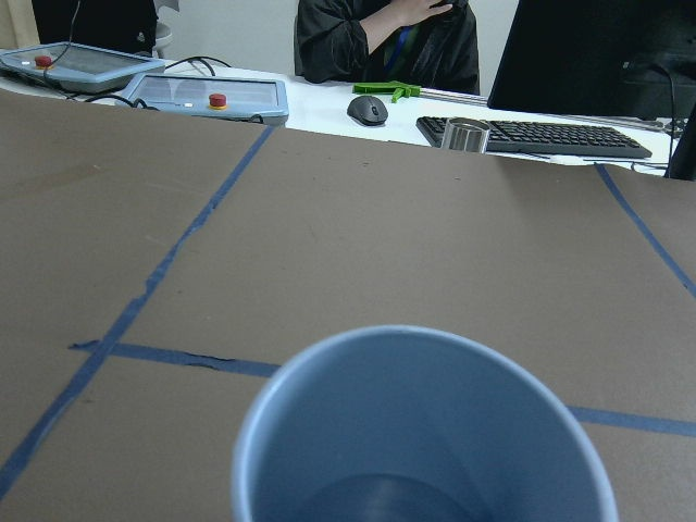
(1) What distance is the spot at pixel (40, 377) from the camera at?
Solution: Looks like 25.9cm.
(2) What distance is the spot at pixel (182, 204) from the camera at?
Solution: Looks like 43.1cm.
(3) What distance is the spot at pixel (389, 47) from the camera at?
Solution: Looks like 124.8cm.
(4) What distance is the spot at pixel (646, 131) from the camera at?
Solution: Looks like 111.8cm.
